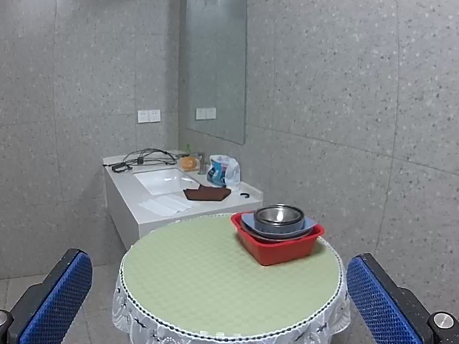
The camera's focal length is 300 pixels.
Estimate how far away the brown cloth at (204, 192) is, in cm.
151.3
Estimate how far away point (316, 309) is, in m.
0.57
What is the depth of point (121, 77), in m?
2.06
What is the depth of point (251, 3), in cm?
132.4
